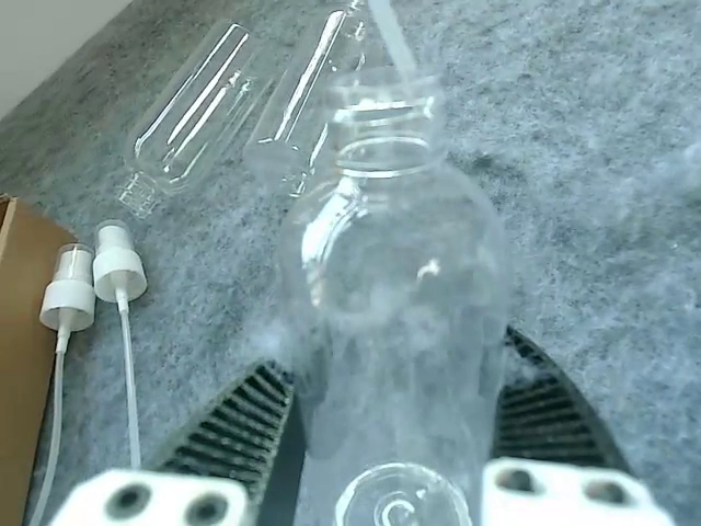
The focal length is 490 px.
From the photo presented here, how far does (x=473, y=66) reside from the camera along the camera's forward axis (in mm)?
239

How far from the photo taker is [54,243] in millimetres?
257

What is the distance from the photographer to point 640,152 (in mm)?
189

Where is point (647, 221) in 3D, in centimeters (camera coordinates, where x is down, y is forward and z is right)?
(-1.4, 17.6, 10.6)

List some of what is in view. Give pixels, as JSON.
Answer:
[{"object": "clear open bottle", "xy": [394, 275]}]

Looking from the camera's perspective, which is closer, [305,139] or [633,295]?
[633,295]

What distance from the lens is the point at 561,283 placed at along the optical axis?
17.7 cm

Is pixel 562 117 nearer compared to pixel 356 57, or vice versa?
pixel 562 117

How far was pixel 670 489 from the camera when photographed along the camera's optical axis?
139 mm

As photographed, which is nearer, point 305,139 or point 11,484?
point 11,484

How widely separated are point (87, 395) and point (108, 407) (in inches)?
0.62

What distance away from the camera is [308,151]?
25.1 centimetres

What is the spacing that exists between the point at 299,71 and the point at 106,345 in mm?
178

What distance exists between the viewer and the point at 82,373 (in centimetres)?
23.3

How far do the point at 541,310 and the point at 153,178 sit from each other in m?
0.220

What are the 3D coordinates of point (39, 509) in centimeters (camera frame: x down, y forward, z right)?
(10.3, 20.6, -13.0)

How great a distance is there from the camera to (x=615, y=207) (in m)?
0.183

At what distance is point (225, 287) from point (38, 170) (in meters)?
0.193
